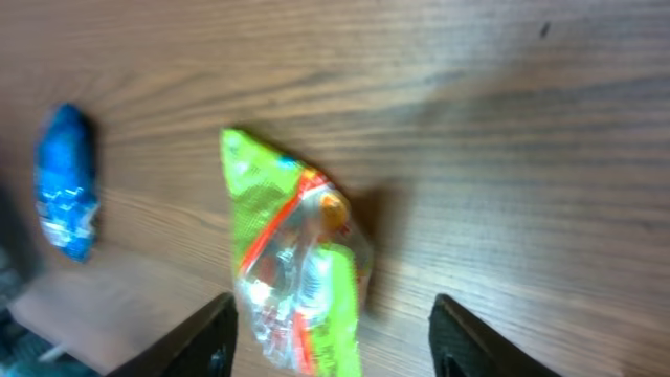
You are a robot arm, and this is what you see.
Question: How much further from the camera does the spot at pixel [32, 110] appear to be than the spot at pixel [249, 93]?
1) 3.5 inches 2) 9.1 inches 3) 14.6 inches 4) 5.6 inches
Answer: 4) 5.6 inches

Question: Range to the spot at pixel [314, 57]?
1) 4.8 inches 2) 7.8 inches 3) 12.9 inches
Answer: 2) 7.8 inches

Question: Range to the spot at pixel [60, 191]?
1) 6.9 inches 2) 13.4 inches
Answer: 2) 13.4 inches

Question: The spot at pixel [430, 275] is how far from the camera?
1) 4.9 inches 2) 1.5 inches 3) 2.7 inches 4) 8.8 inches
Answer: 4) 8.8 inches

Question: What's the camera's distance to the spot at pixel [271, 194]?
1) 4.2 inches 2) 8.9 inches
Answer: 2) 8.9 inches

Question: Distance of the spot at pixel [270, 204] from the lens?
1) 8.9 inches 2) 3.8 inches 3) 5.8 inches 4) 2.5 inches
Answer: 1) 8.9 inches

